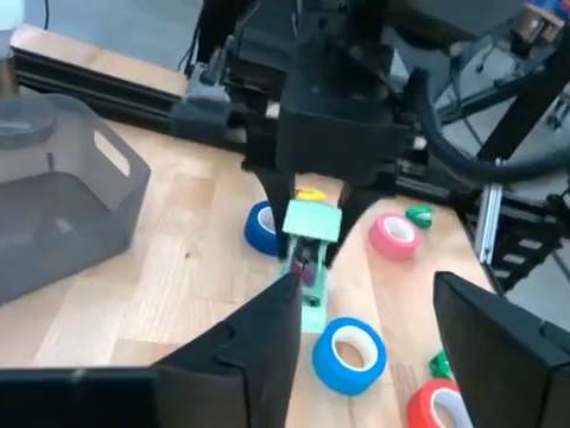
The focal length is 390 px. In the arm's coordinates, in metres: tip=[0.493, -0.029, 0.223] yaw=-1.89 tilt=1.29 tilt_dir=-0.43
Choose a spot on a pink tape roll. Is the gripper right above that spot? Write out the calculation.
Pink tape roll: at (394, 235)
Going straight down, the gripper lands: below the image
Offset right in the image ≈ 0.147 m
Offset up in the image ≈ 0.300 m
Image right, in the arm's axes = (cos(yaw), sin(yaw)) = (cos(-1.89), sin(-1.89)) = (-0.314, -0.949)
Image up, in the arm's axes = (-sin(yaw), cos(yaw)) = (0.949, -0.314)
Move = offset right · image right + offset up · image up = 0.147 · (-0.314, -0.949) + 0.300 · (0.949, -0.314) = (0.239, -0.234) m
Target = tip + move = (0.493, -0.029) + (0.239, -0.234) = (0.732, -0.263) m
Length of the move = √(0.239² + (-0.234)²) = 0.334 m
Lined up (within 0.02 m)? 0.334 ≥ 0.02, so no
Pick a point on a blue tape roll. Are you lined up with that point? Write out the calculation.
Blue tape roll: at (347, 379)
Going straight down, the gripper lands: below the image
Offset right in the image ≈ 0.077 m
Offset up in the image ≈ 0.095 m
Image right, in the arm's axes = (cos(yaw), sin(yaw)) = (cos(-1.89), sin(-1.89)) = (-0.314, -0.949)
Image up, in the arm's axes = (-sin(yaw), cos(yaw)) = (0.949, -0.314)
Move = offset right · image right + offset up · image up = 0.077 · (-0.314, -0.949) + 0.095 · (0.949, -0.314) = (0.066, -0.103) m
Target = tip + move = (0.493, -0.029) + (0.066, -0.103) = (0.559, -0.132) m
Length of the move = √(0.066² + (-0.103)²) = 0.122 m
Lined up (within 0.02 m)? 0.122 ≥ 0.02, so no
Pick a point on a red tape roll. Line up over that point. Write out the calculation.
Red tape roll: at (439, 391)
Going straight down, the gripper lands: below the image
Offset right in the image ≈ 0.163 m
Offset up in the image ≈ 0.099 m
Image right, in the arm's axes = (cos(yaw), sin(yaw)) = (cos(-1.89), sin(-1.89)) = (-0.314, -0.949)
Image up, in the arm's axes = (-sin(yaw), cos(yaw)) = (0.949, -0.314)
Move = offset right · image right + offset up · image up = 0.163 · (-0.314, -0.949) + 0.099 · (0.949, -0.314) = (0.043, -0.186) m
Target = tip + move = (0.493, -0.029) + (0.043, -0.186) = (0.536, -0.215) m
Length of the move = √(0.043² + (-0.186)²) = 0.191 m
Lined up before moving (within 0.02 m)? 0.191 ≥ 0.02, so no
